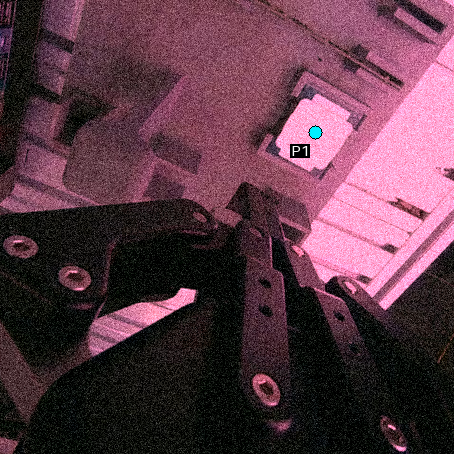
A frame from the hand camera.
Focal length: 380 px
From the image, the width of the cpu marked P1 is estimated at four centimetres.
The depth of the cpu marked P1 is twenty-six centimetres.
